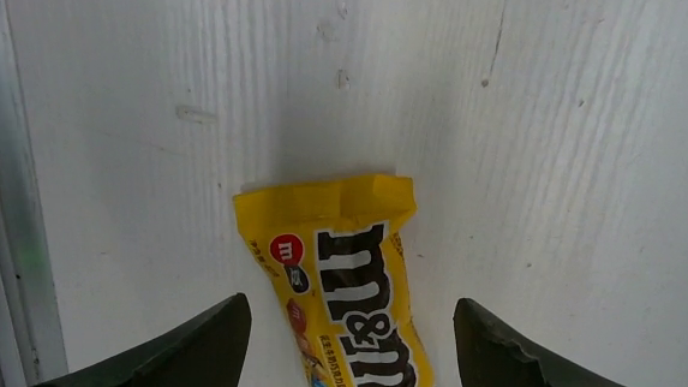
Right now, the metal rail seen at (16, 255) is 13 cm from the gripper tips.
